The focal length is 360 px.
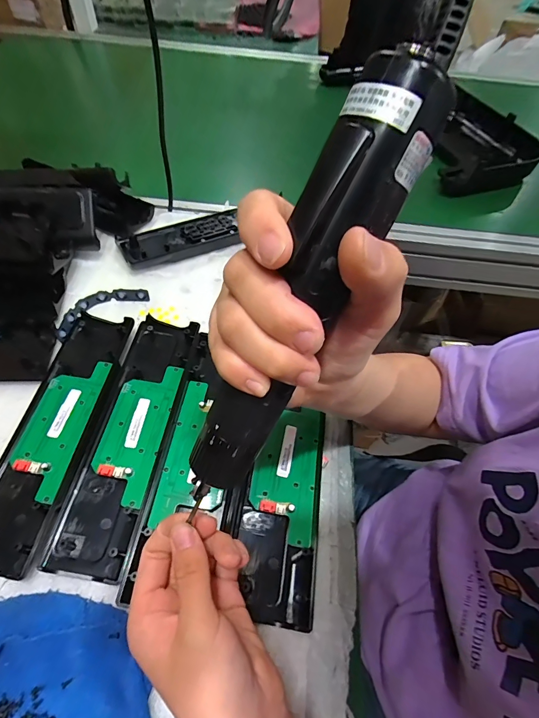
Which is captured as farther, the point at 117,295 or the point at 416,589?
the point at 117,295

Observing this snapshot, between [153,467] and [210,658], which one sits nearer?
[210,658]

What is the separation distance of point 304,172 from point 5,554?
45.17 inches

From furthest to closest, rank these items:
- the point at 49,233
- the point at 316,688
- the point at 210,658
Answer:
the point at 49,233
the point at 316,688
the point at 210,658

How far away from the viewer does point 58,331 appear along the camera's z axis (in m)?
0.380

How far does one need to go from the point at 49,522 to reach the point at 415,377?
1.060 feet

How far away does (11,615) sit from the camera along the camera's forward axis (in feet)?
0.789

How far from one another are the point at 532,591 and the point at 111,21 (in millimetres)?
1353

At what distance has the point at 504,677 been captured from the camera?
0.728 feet

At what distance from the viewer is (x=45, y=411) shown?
32.7 cm

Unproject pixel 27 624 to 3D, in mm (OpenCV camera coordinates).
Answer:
(-170, 187, 238)

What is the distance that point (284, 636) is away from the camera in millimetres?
250

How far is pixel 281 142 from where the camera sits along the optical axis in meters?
1.046

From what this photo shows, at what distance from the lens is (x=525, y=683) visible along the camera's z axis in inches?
8.45

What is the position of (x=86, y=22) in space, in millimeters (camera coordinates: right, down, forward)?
(-445, -812, 905)

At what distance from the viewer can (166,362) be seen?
371 mm

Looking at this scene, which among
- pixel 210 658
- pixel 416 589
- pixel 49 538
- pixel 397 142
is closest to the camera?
pixel 397 142

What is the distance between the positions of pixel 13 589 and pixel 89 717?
10.3cm

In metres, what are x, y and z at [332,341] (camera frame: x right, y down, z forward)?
(0.030, -0.008, 0.176)

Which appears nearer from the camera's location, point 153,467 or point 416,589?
point 153,467

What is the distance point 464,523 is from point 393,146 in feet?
0.940

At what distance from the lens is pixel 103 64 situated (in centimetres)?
100.0

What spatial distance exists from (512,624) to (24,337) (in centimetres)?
48.4
